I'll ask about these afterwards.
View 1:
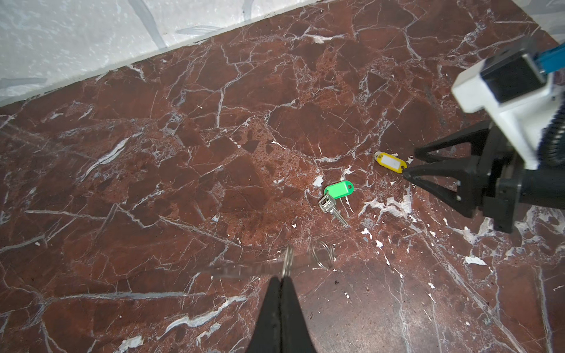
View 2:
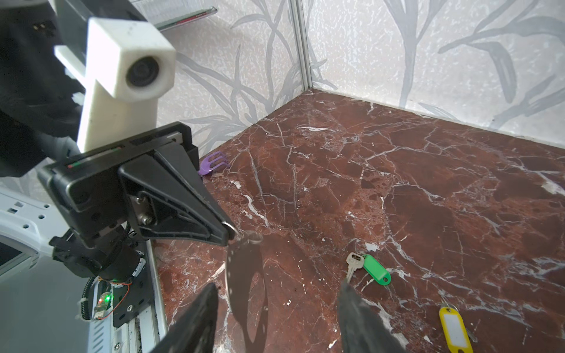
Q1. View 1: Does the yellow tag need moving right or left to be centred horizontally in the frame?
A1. Left.

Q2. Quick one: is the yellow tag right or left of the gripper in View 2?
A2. Right.

